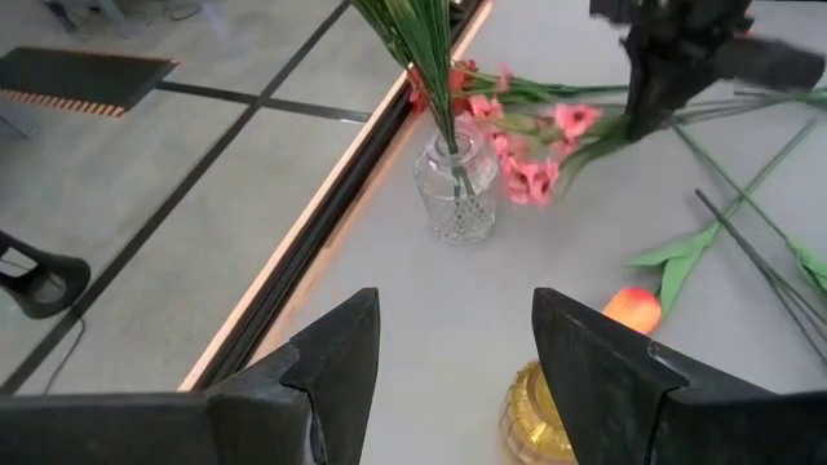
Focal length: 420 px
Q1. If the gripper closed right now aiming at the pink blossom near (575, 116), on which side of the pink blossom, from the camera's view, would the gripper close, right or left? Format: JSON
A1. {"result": "left"}

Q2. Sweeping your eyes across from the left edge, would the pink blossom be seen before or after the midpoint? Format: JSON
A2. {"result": "after"}

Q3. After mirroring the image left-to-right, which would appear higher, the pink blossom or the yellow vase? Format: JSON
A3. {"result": "the pink blossom"}

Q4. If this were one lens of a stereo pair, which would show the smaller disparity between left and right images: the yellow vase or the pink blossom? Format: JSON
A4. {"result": "the pink blossom"}

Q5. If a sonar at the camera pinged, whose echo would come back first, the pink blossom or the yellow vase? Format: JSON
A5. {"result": "the yellow vase"}

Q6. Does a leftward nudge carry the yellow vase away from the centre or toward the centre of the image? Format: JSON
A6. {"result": "toward the centre"}

